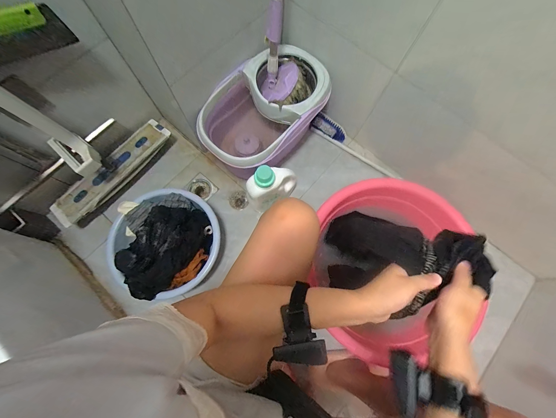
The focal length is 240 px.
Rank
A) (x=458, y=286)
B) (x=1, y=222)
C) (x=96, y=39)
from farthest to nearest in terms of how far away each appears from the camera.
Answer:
(x=1, y=222) → (x=96, y=39) → (x=458, y=286)

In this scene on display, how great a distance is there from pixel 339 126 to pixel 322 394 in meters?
0.830

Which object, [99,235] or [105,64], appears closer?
[105,64]

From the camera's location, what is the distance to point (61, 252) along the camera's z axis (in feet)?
2.188

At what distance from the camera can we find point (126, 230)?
679mm

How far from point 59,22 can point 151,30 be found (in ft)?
0.584

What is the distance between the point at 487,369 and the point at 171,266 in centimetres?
96.8

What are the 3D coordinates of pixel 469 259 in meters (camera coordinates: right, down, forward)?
(0.276, 0.073, 0.343)

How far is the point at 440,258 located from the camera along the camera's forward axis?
1.172 feet

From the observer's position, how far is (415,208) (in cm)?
68.8

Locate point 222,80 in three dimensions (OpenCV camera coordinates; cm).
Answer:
(-17.0, -39.3, 73.2)

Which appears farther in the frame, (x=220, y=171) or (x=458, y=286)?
(x=220, y=171)

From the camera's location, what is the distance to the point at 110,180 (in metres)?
0.726

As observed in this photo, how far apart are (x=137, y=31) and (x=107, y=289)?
2.336ft

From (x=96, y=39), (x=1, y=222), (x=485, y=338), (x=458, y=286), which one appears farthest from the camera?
(x=485, y=338)

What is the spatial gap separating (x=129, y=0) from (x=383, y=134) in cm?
73.5

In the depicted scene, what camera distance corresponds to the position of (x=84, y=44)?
1.712ft

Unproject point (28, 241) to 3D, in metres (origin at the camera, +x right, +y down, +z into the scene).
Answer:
(-0.630, 0.082, 0.601)

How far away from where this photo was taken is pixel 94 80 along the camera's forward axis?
564 millimetres

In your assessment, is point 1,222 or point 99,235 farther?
point 99,235

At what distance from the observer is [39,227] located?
0.696m

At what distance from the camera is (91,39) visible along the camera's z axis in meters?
0.548

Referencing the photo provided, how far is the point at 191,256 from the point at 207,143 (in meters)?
0.313
